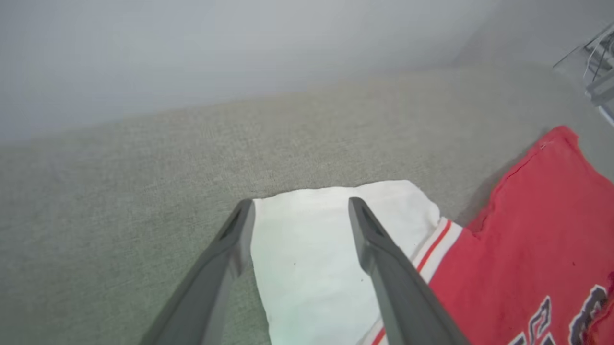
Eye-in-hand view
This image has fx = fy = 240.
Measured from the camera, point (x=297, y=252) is 0.186 metres away.
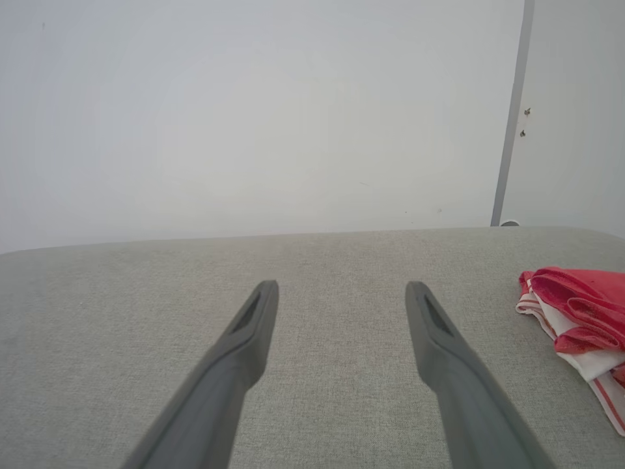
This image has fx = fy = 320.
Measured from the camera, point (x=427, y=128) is 0.541 metres away.
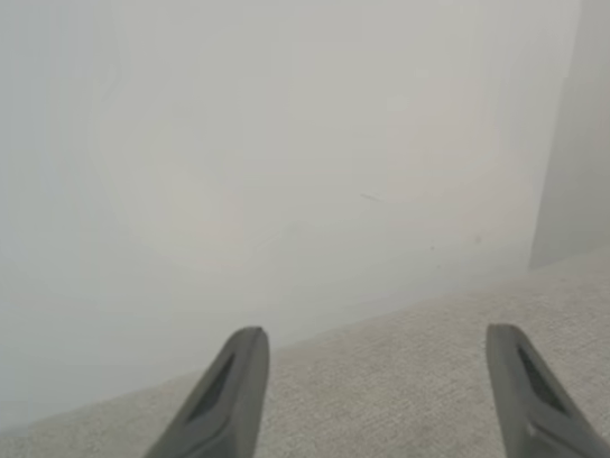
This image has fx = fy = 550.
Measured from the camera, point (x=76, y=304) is 0.371 metres away.
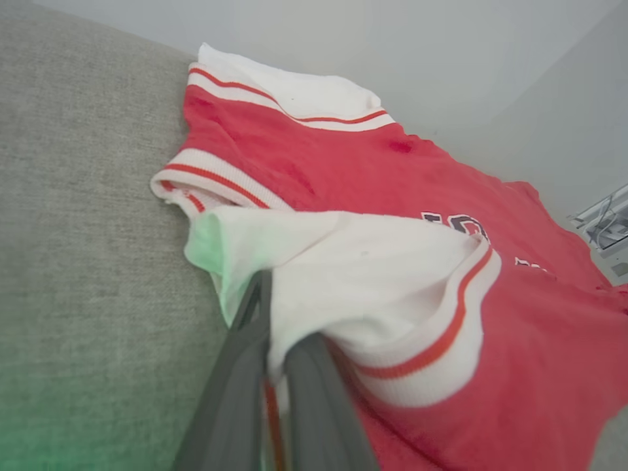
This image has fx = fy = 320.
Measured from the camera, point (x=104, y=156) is 0.125 metres away.
